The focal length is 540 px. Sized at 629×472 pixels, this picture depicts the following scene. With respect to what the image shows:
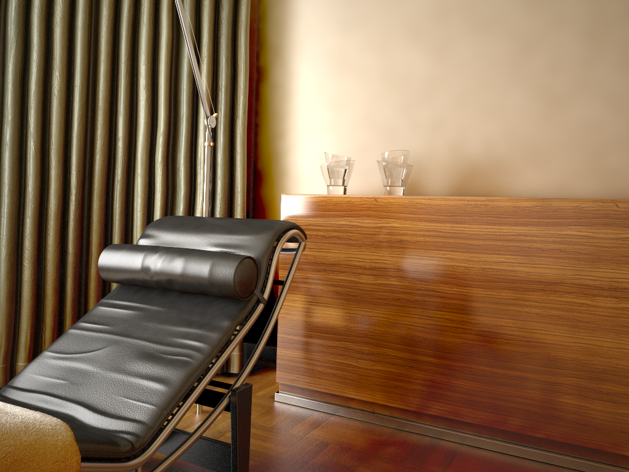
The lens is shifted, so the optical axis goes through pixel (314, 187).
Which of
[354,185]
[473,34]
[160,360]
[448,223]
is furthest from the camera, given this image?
[354,185]

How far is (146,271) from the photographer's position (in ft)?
5.53

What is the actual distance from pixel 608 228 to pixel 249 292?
3.85 feet

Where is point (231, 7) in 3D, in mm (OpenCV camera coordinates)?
(-419, -910, 2751)

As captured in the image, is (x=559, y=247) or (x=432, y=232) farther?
(x=432, y=232)

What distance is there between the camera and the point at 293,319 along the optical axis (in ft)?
7.58

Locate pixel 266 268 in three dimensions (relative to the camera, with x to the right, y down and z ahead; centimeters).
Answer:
(-15, 25, 167)

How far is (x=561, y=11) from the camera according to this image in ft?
7.44

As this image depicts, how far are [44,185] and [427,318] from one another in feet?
5.98

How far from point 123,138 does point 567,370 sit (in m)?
2.11

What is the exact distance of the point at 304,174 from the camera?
9.25 ft

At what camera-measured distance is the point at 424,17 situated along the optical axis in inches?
100

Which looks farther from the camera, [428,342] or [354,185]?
[354,185]

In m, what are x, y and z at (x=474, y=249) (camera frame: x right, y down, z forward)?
(0.58, 0.23, 1.97)

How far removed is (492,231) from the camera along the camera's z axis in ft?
6.36

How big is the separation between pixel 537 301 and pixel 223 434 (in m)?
1.22

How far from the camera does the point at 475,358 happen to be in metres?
1.95

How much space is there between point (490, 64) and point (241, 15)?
49.4 inches

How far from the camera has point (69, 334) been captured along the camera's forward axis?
1654 millimetres

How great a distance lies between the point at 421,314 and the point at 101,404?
3.83ft

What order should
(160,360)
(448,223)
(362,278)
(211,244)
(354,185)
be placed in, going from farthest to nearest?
(354,185) > (362,278) > (448,223) > (211,244) > (160,360)

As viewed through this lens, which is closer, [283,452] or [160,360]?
[160,360]

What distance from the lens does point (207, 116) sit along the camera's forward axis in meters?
2.22
